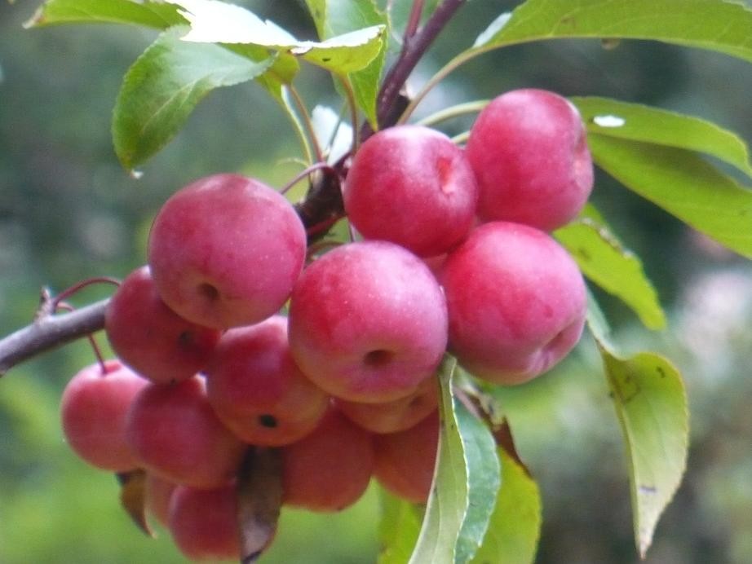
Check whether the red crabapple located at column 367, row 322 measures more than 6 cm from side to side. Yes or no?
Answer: no
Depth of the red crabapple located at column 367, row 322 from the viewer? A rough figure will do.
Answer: 29 cm
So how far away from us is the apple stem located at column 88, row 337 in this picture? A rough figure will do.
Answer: 34 cm
